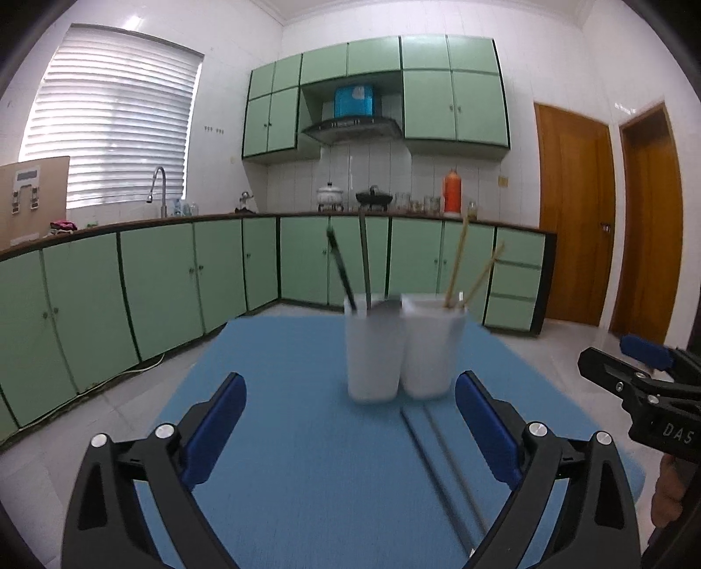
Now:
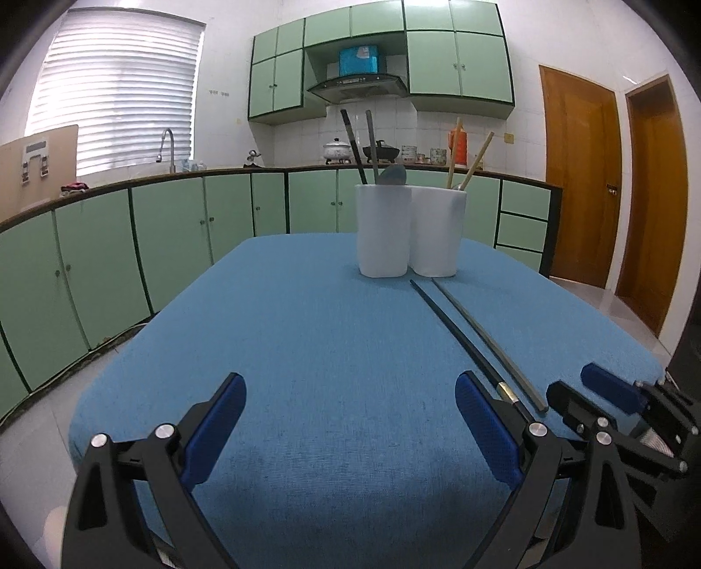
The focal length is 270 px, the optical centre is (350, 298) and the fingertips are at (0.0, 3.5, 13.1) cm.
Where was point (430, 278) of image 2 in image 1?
[422, 402]
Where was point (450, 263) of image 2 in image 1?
[444, 381]
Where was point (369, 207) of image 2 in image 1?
[360, 337]
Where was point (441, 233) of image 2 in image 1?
[437, 356]
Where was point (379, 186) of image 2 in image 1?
[371, 317]
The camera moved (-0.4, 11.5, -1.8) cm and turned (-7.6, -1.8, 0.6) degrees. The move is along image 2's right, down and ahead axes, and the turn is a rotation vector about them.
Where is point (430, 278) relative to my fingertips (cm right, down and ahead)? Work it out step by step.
Same point in image 1: (422, 402)
Lens distortion: too large to triangulate
Depth ≈ 35.2 cm
Right of the camera ≈ 10.8 cm
Down from the camera ≈ -2.7 cm
From the fingertips = (right, down, depth) − fingertips = (10.8, -2.7, 35.2) − (0.0, 3.5, 13.1) = (10.8, -6.2, 22.1) cm
Between the fingers? no
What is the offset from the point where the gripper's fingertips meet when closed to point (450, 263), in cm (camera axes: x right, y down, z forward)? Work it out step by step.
Same point in image 1: (444, 381)
Lens distortion: too large to triangulate
Depth ≈ 34.9 cm
Right of the camera ≈ 13.6 cm
Down from the camera ≈ -4.8 cm
From the fingertips = (right, down, depth) − fingertips = (13.6, -4.8, 34.9) − (0.0, 3.5, 13.1) = (13.6, -8.3, 21.8) cm
Between the fingers? no
